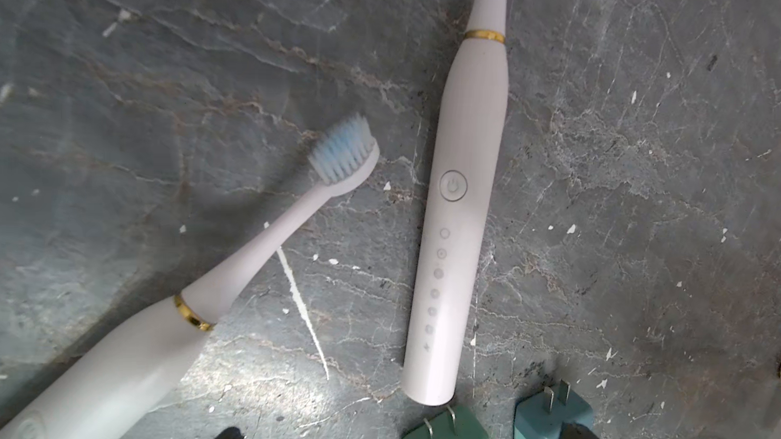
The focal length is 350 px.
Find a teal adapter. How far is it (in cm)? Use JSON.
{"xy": [555, 407], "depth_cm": 21.1}
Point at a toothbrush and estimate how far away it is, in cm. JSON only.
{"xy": [77, 438], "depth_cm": 9.8}
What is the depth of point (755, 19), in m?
0.205
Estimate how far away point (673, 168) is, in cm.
21.4
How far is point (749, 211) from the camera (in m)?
0.274
